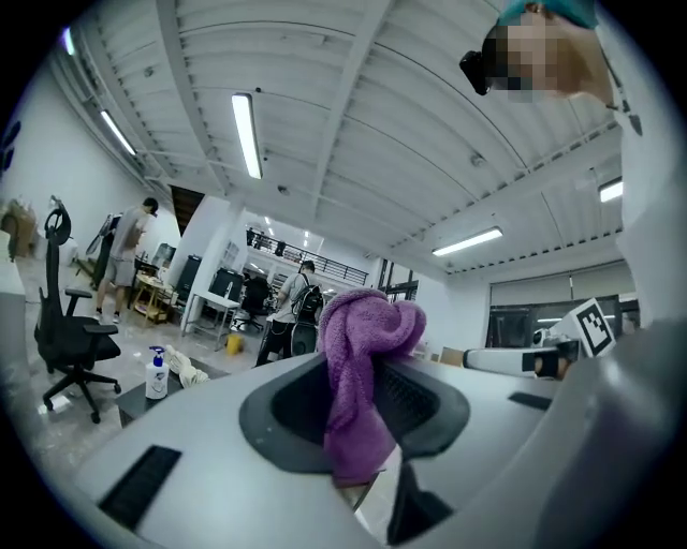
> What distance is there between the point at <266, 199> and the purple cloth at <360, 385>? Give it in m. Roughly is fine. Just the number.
3.6
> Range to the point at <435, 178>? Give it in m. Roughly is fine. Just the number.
1.6
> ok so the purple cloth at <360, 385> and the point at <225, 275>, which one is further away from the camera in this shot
point at <225, 275>
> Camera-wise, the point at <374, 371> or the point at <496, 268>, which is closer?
point at <374, 371>
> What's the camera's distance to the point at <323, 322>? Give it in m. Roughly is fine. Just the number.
0.1
